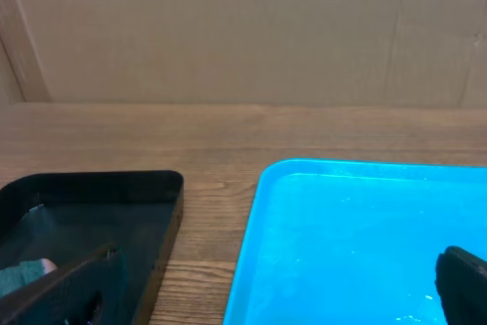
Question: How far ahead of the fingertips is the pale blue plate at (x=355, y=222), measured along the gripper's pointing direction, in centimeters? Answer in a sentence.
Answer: Only counting the approach direction, the pale blue plate at (x=355, y=222) is forward of the fingertip plane by 19.9 centimeters.

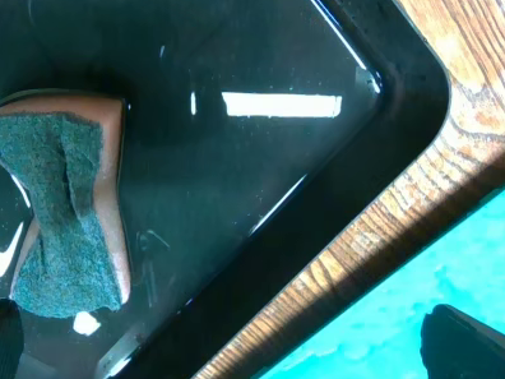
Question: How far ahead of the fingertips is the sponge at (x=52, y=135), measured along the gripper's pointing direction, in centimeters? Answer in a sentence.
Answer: Only counting the approach direction, the sponge at (x=52, y=135) is forward of the fingertip plane by 7.3 centimeters.

